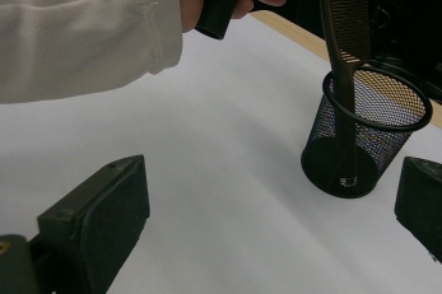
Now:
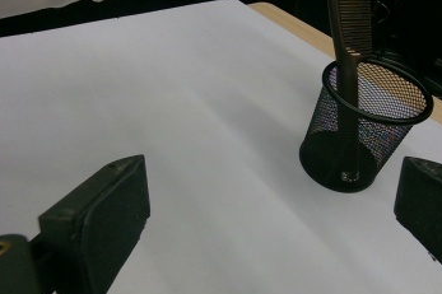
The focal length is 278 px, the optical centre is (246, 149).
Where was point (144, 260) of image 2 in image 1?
[149, 266]
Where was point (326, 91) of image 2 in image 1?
[326, 98]
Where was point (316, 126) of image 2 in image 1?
[317, 133]
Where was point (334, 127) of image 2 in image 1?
[334, 134]
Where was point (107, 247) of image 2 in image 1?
on the gripper
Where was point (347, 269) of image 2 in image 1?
[349, 274]
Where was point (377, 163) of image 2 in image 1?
[378, 169]
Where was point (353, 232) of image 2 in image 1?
[355, 237]
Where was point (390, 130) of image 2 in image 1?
[390, 137]
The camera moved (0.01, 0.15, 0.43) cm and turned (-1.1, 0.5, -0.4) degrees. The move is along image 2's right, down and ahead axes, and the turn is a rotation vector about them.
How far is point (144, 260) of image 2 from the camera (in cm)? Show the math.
In image 1: (149, 266)
Lens distortion: small
Corrected for the turn = (149, 266) rotated by (1.1, -0.5, 0.4) degrees = (146, 259)
Parallax in x = 146 − 144 = 2 px, too small to triangulate
Estimated depth ≈ 21.1 cm
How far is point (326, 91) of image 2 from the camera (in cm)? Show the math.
In image 1: (326, 98)
Lens distortion: small
Corrected for the turn = (326, 98) rotated by (1.1, -0.5, 0.4) degrees = (324, 93)
Parallax in x = 324 − 326 = -2 px, too small to triangulate
Estimated depth ≈ 22.7 cm
